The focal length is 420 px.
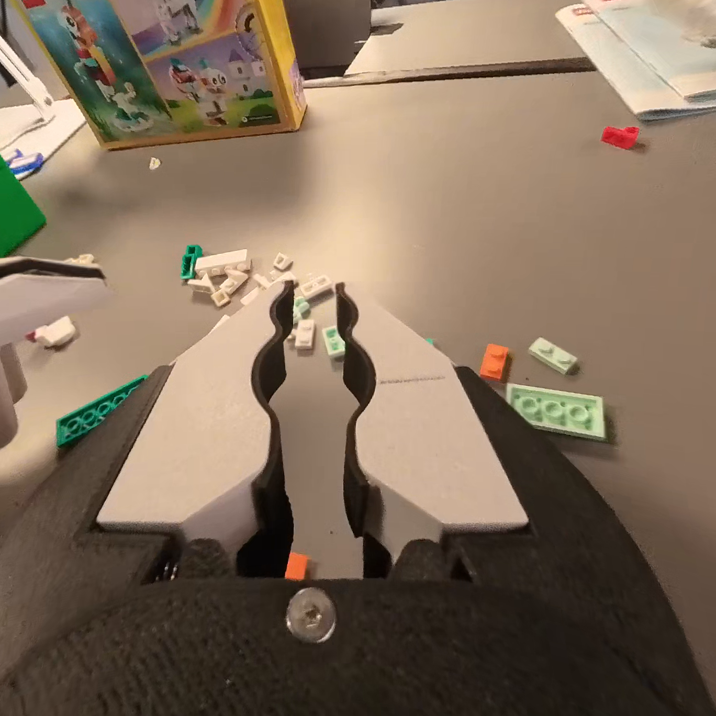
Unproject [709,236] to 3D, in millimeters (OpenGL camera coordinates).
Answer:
(159, 58, -208)

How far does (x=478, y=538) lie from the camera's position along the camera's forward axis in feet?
0.220

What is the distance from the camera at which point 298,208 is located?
267mm

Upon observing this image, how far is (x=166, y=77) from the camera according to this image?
0.964 ft

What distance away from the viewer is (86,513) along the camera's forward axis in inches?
2.51

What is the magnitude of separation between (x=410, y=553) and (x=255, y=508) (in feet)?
0.087

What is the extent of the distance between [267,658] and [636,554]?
5.3 centimetres

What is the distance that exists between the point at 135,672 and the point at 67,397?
0.207 m

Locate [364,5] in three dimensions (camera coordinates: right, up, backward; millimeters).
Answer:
(4, 355, -394)

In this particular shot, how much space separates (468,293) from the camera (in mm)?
209

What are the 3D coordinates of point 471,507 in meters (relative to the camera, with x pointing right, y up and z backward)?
(0.017, -0.023, -0.070)

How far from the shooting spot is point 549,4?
1.222 ft

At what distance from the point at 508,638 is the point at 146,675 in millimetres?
40

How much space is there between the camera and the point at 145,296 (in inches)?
9.51

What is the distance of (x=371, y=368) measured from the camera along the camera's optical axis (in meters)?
0.096

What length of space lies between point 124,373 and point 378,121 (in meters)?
0.255

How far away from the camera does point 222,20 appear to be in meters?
0.257
